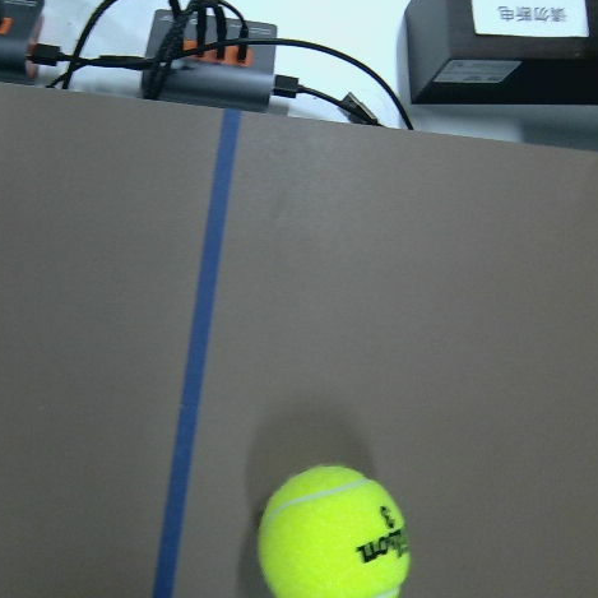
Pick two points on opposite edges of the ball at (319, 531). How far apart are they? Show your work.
True span ≈ 6.5 cm
Endpoints: (259, 531), (406, 531)
Span in pixels = 406 - 259 = 147 px
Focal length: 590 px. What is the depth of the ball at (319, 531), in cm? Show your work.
Distance = focal length × true span / span in pixels = 590 × 6.5 / 147 = 26.1 cm
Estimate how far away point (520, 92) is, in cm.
42.5
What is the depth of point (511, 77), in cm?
40.6
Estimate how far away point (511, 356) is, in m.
0.327
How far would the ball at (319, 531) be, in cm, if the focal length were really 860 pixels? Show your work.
Distance = focal length × true span / span in pixels = 860 × 6.5 / 147 = 38.0 cm
